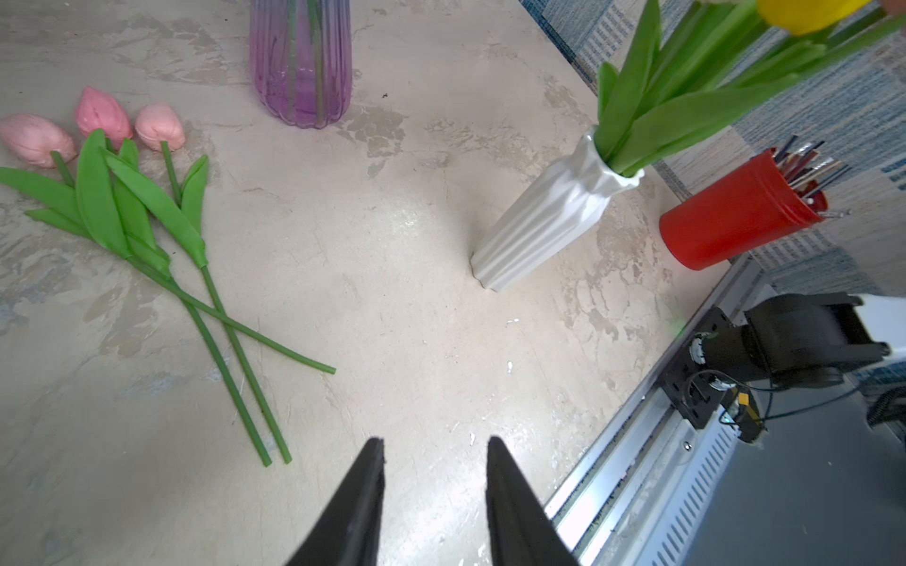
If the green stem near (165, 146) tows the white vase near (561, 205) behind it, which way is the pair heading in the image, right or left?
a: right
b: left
b
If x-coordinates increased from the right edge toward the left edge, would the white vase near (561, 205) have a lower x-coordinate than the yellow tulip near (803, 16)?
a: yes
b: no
b
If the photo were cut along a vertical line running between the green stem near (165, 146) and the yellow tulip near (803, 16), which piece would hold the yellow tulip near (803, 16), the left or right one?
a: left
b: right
b
